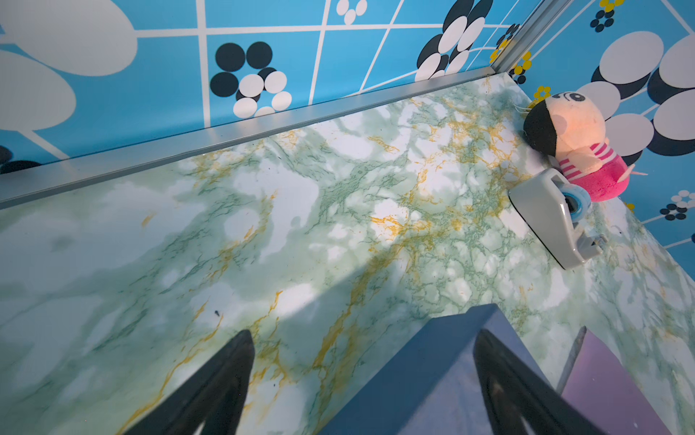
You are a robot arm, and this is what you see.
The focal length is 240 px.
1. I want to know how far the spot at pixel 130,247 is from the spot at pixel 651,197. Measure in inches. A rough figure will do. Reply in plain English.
It comes to 31 inches.
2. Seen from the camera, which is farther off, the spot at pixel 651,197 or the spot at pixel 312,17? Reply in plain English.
Probably the spot at pixel 651,197.
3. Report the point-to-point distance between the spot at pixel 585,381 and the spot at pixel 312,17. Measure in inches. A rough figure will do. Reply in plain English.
Straight line: 17 inches.
